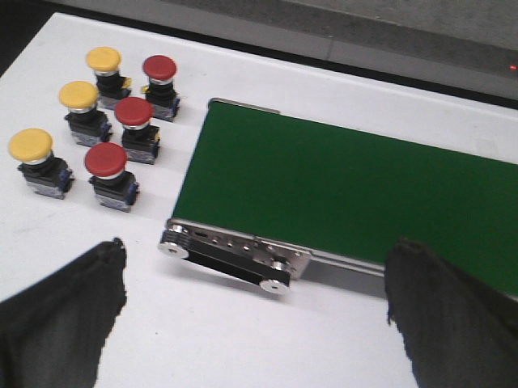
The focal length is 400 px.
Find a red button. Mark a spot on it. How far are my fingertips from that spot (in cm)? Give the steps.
Where the fingertips would meet: at (258, 290), depth ≈ 11.6 cm
Red button: at (133, 111), depth ≈ 41.2 cm
Ahead = object depth - fingertip depth = 41.2 - 11.6 = 29.6 cm
Right of the fingertips ≈ -12.9 cm
Down from the fingertips ≈ -10.1 cm
Total distance = sqrt(ahead^2 + right^2 + down^2) = sqrt(29.6^2 + (-12.9)^2 + (-10.1)^2) = 33.8 cm
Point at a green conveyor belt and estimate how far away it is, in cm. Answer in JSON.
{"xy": [338, 190], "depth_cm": 39.1}
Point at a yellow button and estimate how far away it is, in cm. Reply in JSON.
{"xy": [31, 145], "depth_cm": 37.3}
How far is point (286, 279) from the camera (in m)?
0.363
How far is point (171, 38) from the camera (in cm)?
59.6
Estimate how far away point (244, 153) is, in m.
0.404
